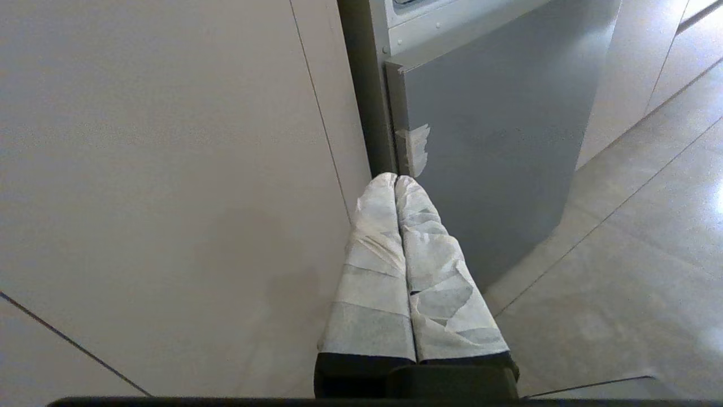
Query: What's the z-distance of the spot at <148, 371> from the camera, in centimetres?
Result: Close to 67.0 cm.
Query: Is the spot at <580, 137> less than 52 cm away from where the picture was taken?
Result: no
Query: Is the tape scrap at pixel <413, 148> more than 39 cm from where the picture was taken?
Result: yes
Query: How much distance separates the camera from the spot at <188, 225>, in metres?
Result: Looks like 0.577 m.
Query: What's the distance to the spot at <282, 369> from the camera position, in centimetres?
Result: It's 90.2 cm away.
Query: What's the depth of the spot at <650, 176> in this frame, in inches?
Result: Somewhere near 54.3 in.
